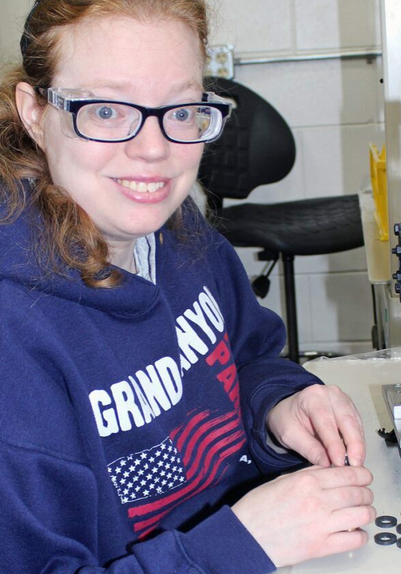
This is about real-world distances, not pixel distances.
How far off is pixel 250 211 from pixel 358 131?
1.97 ft

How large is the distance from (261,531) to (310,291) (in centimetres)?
237

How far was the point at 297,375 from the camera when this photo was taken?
1.09 m

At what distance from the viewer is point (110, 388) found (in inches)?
32.8

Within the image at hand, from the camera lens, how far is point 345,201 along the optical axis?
2.63m

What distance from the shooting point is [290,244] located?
2.35 meters

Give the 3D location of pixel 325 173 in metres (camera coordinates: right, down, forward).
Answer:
(0.48, -0.44, 2.96)

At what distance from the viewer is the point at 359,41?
9.29 feet

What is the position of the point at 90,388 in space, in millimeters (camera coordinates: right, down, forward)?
(-117, 108, 812)

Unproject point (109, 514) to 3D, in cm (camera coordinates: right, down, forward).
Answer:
(-10, 25, 83)

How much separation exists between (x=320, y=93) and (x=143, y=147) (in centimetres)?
217

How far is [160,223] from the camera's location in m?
0.92

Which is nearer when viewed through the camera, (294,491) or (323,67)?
(294,491)

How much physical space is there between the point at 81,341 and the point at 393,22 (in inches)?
31.3

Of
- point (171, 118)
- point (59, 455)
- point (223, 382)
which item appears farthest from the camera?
point (223, 382)

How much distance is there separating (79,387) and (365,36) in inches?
94.7

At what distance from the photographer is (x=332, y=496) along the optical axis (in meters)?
0.75

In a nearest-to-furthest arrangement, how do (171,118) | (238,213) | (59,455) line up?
(59,455)
(171,118)
(238,213)

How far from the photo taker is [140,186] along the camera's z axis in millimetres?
887

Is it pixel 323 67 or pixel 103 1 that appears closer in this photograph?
pixel 103 1

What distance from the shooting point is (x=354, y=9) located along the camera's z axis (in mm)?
2812

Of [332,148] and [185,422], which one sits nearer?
[185,422]

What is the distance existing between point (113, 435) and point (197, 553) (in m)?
0.19
